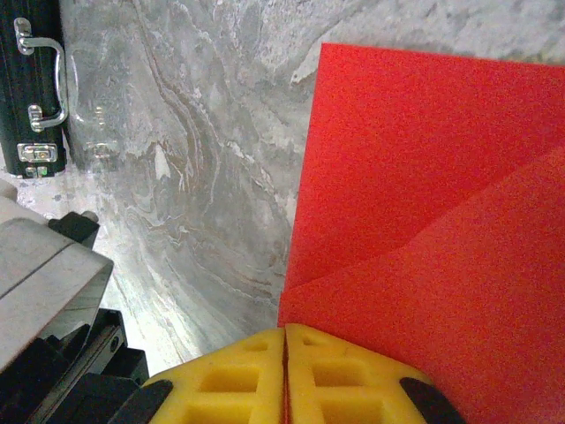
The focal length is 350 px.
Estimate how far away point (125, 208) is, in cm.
25.3
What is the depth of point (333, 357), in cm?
7.2
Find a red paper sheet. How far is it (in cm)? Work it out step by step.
Location: (428, 246)
Opposite edges: (421, 368), (453, 57)
Size in the image = sqrt((453 - 421)**2 + (368 - 57)**2) = 313 px
Actual size ~ 5.5 cm
Distance from the camera = focal length * actual size / size in the image = 350 * 5.5 / 313 = 6.2 cm
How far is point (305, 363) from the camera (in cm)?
7.0
